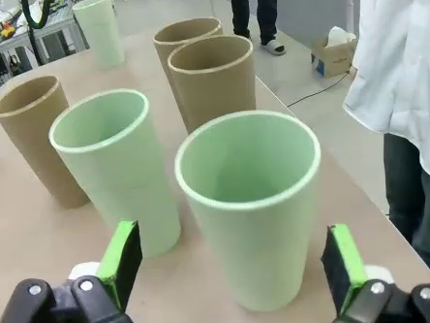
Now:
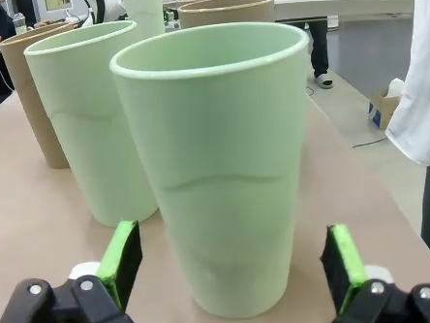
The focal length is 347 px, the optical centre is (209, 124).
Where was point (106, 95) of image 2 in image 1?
[143, 168]
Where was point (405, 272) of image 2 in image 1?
[388, 249]
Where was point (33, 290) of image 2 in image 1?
on the gripper
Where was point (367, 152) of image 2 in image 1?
[316, 101]
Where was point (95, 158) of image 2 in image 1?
[137, 215]
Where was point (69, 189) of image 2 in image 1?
[95, 228]
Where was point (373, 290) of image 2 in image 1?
on the gripper
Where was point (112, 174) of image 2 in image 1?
[152, 222]
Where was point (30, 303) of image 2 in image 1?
on the gripper
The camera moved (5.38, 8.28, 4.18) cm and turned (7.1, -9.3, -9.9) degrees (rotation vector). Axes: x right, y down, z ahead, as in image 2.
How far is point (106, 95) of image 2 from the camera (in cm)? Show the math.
Match in image 1: (143, 168)
Lens distortion: small
With the camera's turn undone = (143, 168) rotated by (-7.1, 9.3, 9.9) degrees = (189, 204)
Parallax in y = 204 − 95 = 109 px
Pixels from centre = 204 − 124 = 80 px
Depth = (focal length × move down − pixels from centre × move ahead) ÷ parallax = (347 × 8.28 − 80 × 4.18) ÷ 109 = (2873.16 − 334.4) ÷ 109 = 2538.76 ÷ 109 = 23.3 cm
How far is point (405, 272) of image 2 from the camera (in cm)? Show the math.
Match in image 1: (388, 249)
Lens distortion: too large to triangulate
Estimated depth ≈ 20.0 cm
